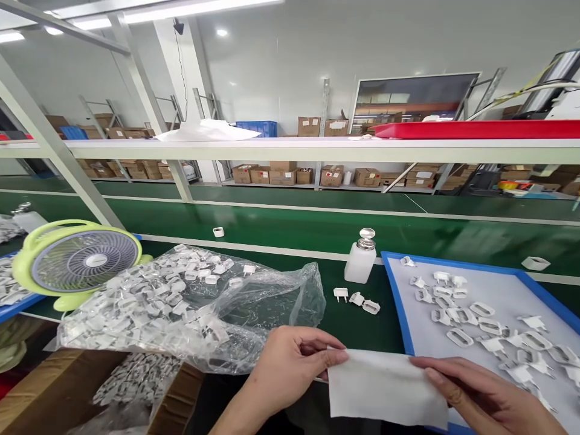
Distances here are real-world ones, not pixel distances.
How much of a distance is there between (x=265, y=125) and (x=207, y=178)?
179.2cm

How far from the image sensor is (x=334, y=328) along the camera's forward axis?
42.8cm

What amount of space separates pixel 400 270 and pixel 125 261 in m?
0.77

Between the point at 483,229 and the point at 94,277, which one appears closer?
the point at 94,277

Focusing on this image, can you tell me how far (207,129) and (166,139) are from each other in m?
0.16

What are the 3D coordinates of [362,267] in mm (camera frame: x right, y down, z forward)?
(183, 168, 486)

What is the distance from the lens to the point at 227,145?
503mm

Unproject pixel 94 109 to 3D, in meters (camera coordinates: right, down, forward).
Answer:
(-3.365, -2.455, 3.145)

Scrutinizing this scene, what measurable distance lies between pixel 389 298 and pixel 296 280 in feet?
0.75

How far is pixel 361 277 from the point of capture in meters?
0.51

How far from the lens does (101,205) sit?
664 millimetres

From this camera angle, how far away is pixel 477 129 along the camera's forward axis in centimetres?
40.3

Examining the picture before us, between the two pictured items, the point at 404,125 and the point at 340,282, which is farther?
the point at 340,282

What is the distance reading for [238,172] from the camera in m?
3.45

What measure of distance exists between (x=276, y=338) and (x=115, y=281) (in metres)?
0.46

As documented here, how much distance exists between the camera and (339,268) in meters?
0.55

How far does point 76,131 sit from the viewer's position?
344.7 centimetres

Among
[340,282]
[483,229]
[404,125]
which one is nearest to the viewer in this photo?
[404,125]

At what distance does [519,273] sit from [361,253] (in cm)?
48.1

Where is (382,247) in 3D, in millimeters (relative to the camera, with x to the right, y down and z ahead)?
(872, 378, 1805)

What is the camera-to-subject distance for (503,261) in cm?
101.0

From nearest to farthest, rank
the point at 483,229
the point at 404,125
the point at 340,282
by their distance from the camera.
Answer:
the point at 404,125 → the point at 340,282 → the point at 483,229
